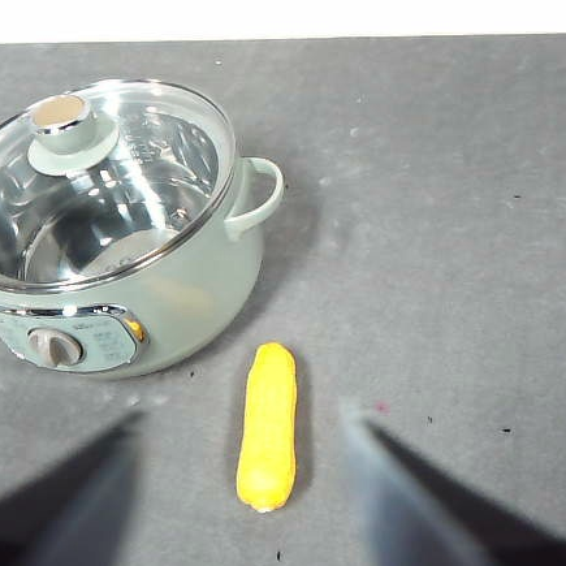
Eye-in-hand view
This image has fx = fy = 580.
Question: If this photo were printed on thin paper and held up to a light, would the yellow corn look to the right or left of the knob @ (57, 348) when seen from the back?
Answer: left

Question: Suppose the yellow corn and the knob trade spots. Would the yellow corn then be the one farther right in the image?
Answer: no

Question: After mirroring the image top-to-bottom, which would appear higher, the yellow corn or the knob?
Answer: the yellow corn

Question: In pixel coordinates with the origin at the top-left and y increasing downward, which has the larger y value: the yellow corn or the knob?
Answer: the yellow corn

